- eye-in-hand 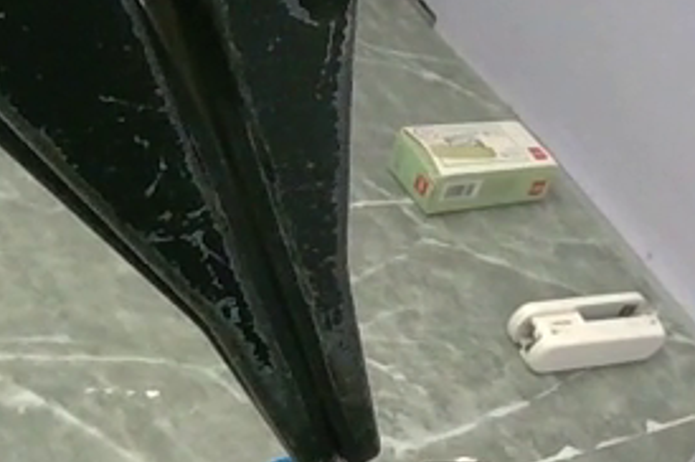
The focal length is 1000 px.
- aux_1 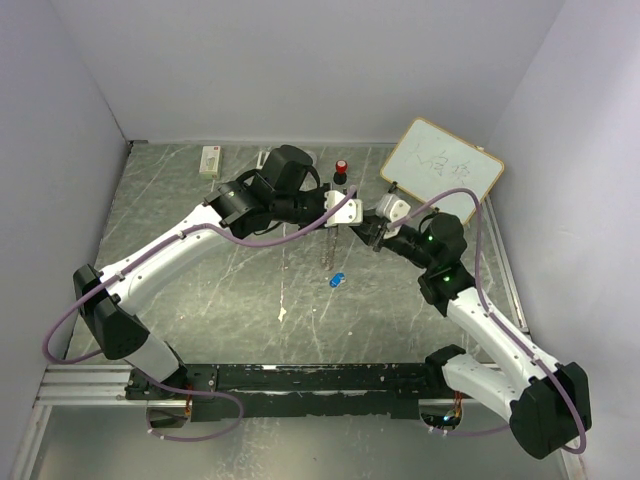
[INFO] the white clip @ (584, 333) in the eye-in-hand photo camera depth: 0.617 meters
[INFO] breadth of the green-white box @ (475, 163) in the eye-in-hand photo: 0.066 meters
